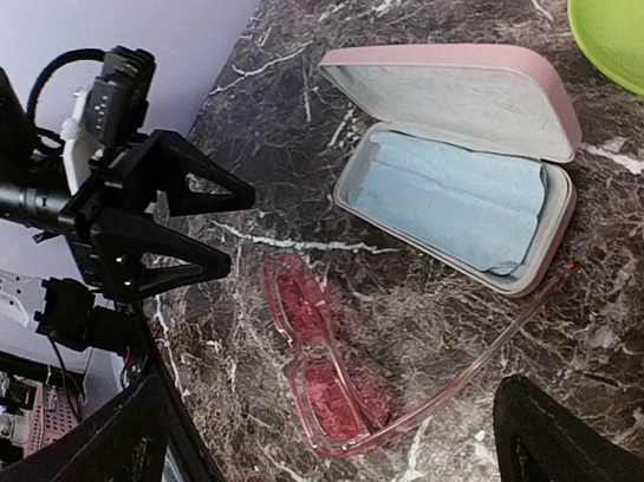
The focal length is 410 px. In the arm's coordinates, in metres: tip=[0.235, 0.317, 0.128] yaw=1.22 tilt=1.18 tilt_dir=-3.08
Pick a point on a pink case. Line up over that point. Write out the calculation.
Pink case: at (494, 98)
Spot straight below the gripper: (502, 403)
Gap right in the picture: about 0.043 m
Gap up in the picture: about 0.137 m
Picture right, in the arm's axes = (cos(yaw), sin(yaw)) = (cos(1.22), sin(1.22)) = (0.344, 0.939)
Picture up, in the arm's axes = (-sin(yaw), cos(yaw)) = (-0.939, 0.344)
Move = gap right * picture right + gap up * picture up = 0.043 * (0.344, 0.939) + 0.137 * (-0.939, 0.344) = (-0.114, 0.088) m
Target = tip + move = (0.235, 0.317) + (-0.114, 0.088) = (0.121, 0.405) m
Distance to move = sqrt((-0.114)^2 + 0.088^2) = 0.144 m
Lined up before the move (within 0.02 m)? 0.144 >= 0.02, so no
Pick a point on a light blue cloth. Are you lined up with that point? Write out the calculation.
Light blue cloth: at (467, 203)
Spot straight below the gripper: (502, 403)
Gap right in the picture: about -0.001 m
Gap up in the picture: about 0.110 m
Picture right, in the arm's axes = (cos(yaw), sin(yaw)) = (cos(1.22), sin(1.22)) = (0.344, 0.939)
Picture up, in the arm's axes = (-sin(yaw), cos(yaw)) = (-0.939, 0.344)
Move = gap right * picture right + gap up * picture up = -0.001 * (0.344, 0.939) + 0.110 * (-0.939, 0.344) = (-0.104, 0.037) m
Target = tip + move = (0.235, 0.317) + (-0.104, 0.037) = (0.131, 0.354) m
Distance to move = sqrt((-0.104)^2 + 0.037^2) = 0.110 m
Lined up (within 0.02 m)? 0.110 >= 0.02, so no
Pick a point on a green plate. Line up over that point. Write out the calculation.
Green plate: at (619, 30)
Spot straight below the gripper: (502, 403)
Gap right in the picture: about 0.126 m
Gap up in the picture: about 0.171 m
Picture right, in the arm's axes = (cos(yaw), sin(yaw)) = (cos(1.22), sin(1.22)) = (0.344, 0.939)
Picture up, in the arm's axes = (-sin(yaw), cos(yaw)) = (-0.939, 0.344)
Move = gap right * picture right + gap up * picture up = 0.126 * (0.344, 0.939) + 0.171 * (-0.939, 0.344) = (-0.117, 0.177) m
Target = tip + move = (0.235, 0.317) + (-0.117, 0.177) = (0.118, 0.494) m
Distance to move = sqrt((-0.117)^2 + 0.177^2) = 0.212 m
Lined up before the move (within 0.02 m)? 0.212 >= 0.02, so no
